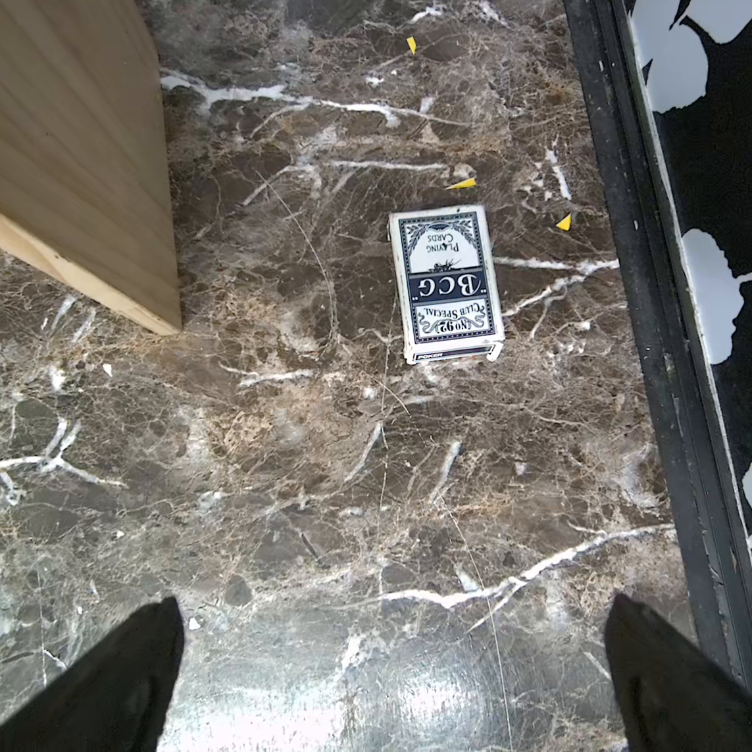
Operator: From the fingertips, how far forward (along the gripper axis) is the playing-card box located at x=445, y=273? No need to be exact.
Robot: Close to 227 mm.
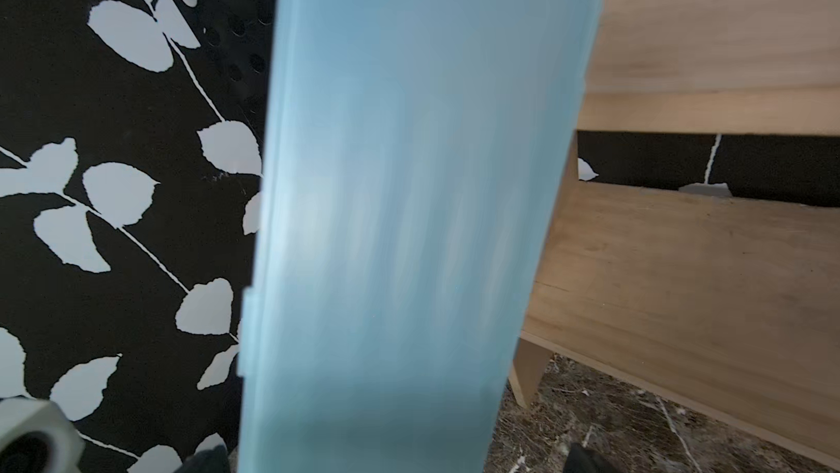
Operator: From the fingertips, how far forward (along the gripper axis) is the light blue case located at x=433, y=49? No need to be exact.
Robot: Close to 16 mm.
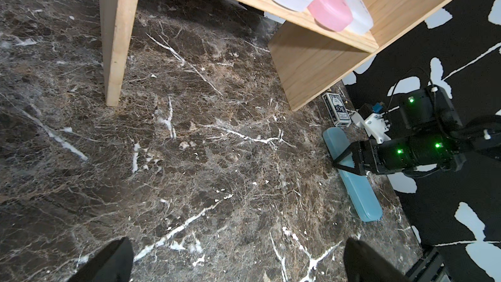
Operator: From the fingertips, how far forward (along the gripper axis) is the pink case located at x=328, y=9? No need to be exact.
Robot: Close to 218 mm.
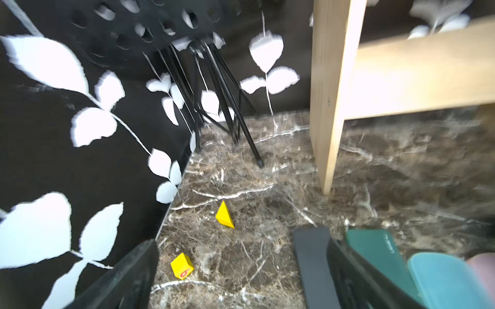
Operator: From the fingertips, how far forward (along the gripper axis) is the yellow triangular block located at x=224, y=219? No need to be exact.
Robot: Close to 210 mm.
